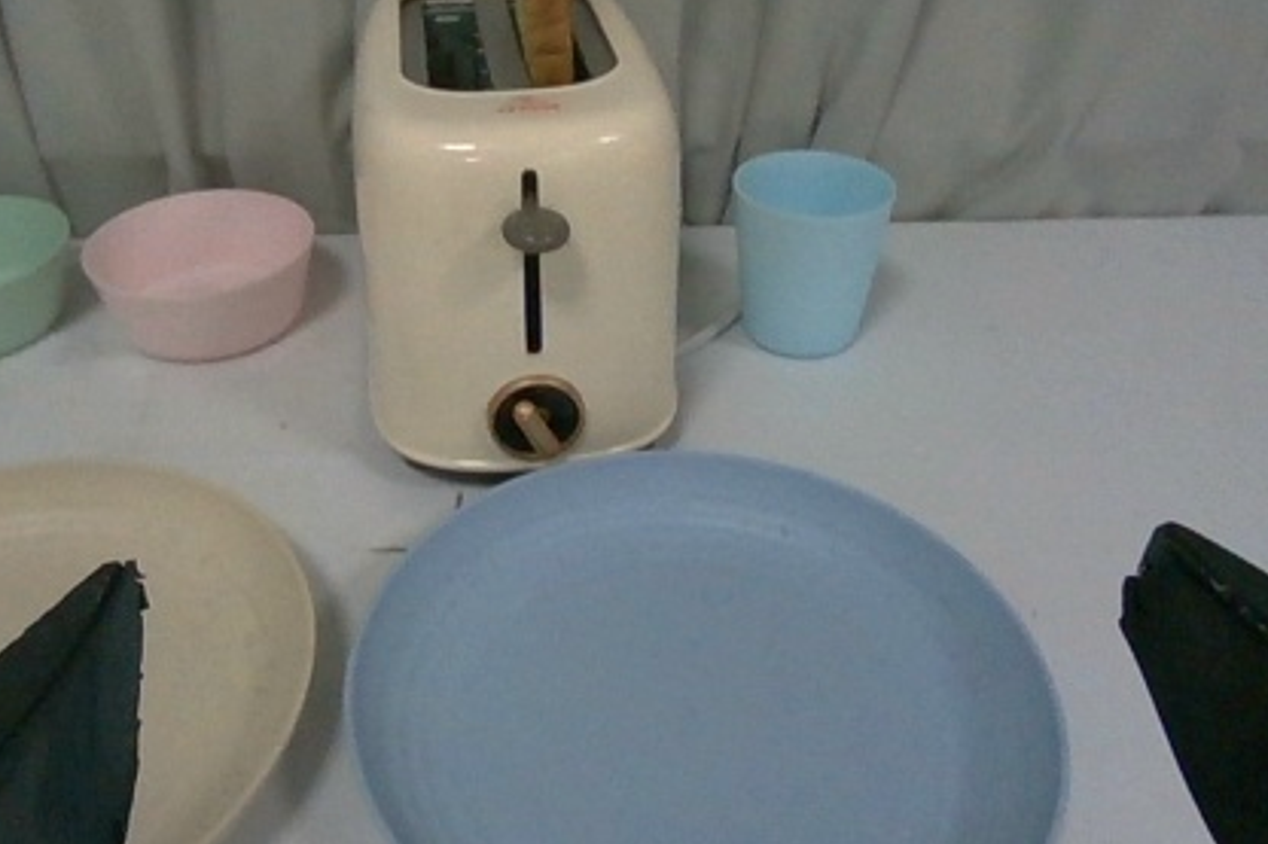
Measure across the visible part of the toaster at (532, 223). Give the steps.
Physical span ≈ 12.6 cm
Endpoints: (358, 223), (678, 223)
Span in pixels = 678 - 358 = 320 px
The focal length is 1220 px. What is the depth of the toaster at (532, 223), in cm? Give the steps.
Distance = focal length * physical span / span in pixels = 1220 * 12.6 / 320 = 48.0 cm
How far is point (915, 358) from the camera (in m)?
0.604
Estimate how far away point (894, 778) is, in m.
0.380
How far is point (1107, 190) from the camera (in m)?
0.694
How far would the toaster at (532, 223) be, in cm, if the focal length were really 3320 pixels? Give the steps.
Distance = focal length * physical span / span in pixels = 3320 * 12.6 / 320 = 130.7 cm
